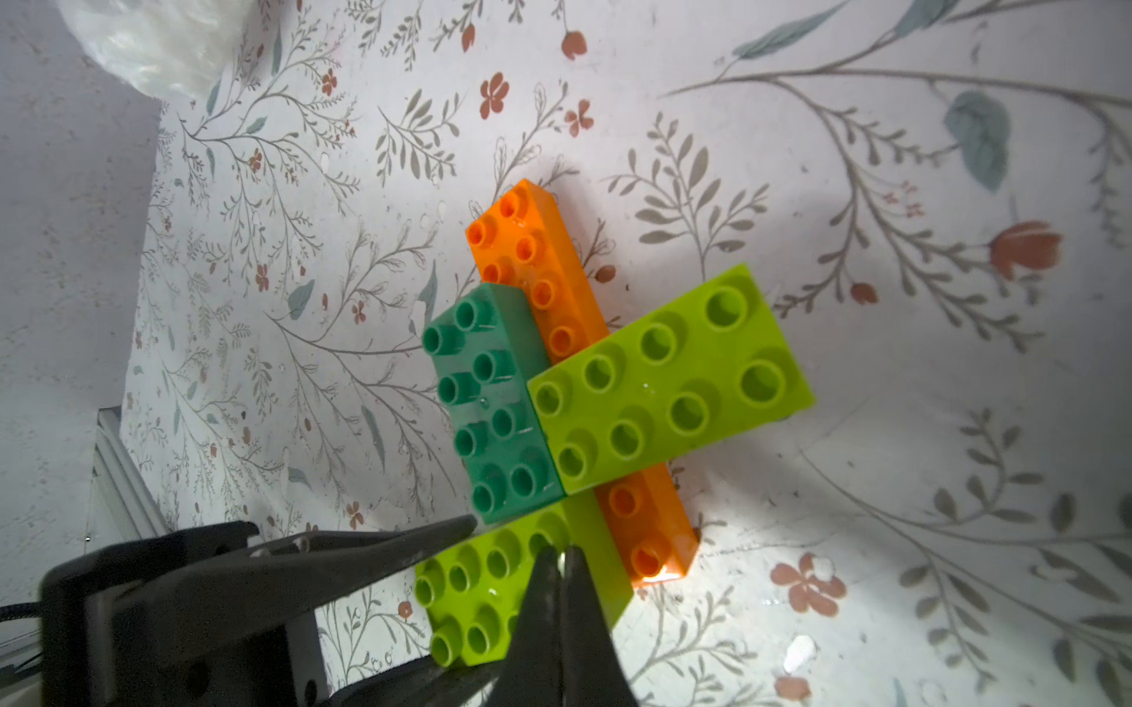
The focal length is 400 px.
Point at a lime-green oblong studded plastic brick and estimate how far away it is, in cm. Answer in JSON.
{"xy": [697, 374], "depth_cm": 8.7}
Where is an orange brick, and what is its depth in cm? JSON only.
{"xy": [642, 509], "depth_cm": 11.3}
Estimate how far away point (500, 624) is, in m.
0.11
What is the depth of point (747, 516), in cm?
12.0
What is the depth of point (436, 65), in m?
0.18
